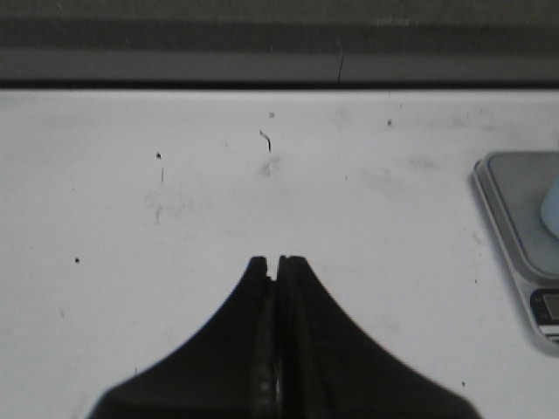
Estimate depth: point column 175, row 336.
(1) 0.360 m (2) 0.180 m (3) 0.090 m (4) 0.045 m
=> 1
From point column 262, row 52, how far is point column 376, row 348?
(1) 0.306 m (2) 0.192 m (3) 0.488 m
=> 3
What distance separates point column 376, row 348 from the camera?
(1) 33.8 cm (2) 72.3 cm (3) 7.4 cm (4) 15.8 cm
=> 3
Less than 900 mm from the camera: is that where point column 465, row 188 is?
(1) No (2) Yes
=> 2
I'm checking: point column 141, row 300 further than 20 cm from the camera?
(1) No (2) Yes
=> 2
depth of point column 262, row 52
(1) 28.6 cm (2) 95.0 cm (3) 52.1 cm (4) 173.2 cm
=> 3
